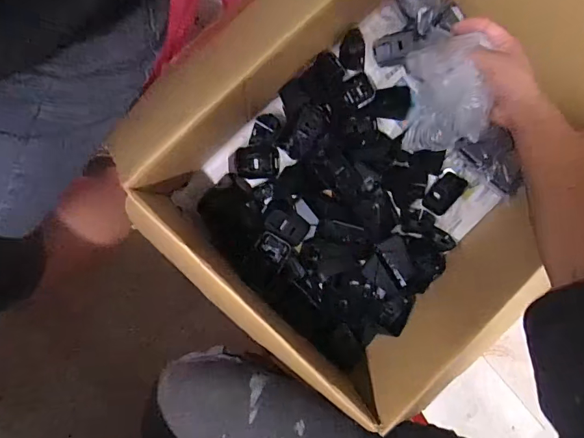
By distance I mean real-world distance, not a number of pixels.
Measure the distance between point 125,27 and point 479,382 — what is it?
593 mm

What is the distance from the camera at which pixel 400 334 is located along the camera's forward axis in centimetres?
59.4

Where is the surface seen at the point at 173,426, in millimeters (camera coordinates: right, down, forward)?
(-127, 228, 487)

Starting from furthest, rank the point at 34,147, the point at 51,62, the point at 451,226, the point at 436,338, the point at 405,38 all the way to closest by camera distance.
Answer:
the point at 451,226 → the point at 405,38 → the point at 436,338 → the point at 34,147 → the point at 51,62

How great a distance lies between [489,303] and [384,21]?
449mm

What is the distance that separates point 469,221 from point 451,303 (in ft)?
0.491

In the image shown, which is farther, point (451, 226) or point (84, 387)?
point (84, 387)

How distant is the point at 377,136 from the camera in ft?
2.098

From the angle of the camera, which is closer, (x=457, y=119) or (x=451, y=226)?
(x=457, y=119)

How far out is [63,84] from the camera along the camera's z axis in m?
0.430

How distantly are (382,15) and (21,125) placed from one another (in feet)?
1.679

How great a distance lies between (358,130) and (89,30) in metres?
0.352

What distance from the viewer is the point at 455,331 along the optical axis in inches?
20.55

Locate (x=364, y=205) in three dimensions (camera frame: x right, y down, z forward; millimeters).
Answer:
(106, -20, 613)

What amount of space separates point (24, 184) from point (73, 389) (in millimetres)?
738

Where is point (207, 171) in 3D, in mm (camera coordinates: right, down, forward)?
(-117, -67, 634)

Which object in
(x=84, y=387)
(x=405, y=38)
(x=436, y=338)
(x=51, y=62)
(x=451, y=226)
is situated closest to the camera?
(x=51, y=62)

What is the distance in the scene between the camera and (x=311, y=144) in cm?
61.4

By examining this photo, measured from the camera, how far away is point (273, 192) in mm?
644

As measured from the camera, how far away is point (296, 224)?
2.053 feet

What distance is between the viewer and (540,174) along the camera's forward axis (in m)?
0.400

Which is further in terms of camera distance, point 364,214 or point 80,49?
point 364,214

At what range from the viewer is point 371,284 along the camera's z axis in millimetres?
622
